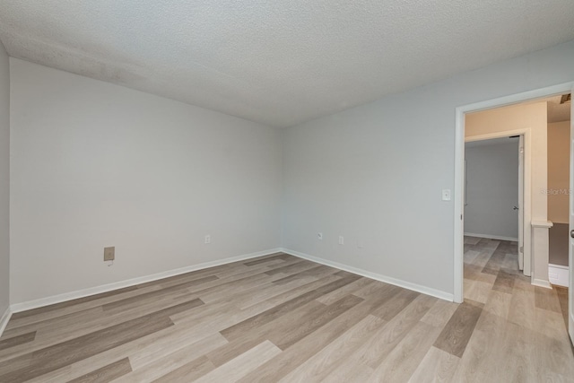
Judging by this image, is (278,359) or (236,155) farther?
(236,155)

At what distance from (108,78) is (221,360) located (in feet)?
9.83

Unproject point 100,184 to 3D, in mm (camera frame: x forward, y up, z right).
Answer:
(2670, 81, -2094)

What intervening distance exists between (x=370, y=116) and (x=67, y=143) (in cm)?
355

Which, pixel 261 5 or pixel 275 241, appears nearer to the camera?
pixel 261 5

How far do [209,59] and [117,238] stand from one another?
2.25 meters

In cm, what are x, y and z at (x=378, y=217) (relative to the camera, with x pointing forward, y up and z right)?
(316, -35, 121)

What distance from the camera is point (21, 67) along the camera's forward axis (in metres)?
2.25

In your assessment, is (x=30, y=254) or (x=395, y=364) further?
(x=30, y=254)

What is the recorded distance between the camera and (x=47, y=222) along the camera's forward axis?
2367 mm

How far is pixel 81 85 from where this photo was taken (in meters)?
2.55

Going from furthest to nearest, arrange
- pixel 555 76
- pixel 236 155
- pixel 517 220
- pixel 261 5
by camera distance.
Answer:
1. pixel 517 220
2. pixel 236 155
3. pixel 555 76
4. pixel 261 5

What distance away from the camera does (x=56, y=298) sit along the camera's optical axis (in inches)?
95.3

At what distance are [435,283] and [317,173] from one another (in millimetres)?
2200

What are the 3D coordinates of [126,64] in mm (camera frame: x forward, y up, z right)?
(2305, 1237, -1555)

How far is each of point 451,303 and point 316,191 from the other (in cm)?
227

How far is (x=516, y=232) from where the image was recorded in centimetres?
572

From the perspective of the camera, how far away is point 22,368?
152cm

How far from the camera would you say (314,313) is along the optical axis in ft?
7.34

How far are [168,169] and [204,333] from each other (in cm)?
211

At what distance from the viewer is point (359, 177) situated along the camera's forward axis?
3367mm

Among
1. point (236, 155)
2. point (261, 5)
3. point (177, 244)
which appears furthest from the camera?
point (236, 155)

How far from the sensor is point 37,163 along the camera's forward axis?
7.61ft
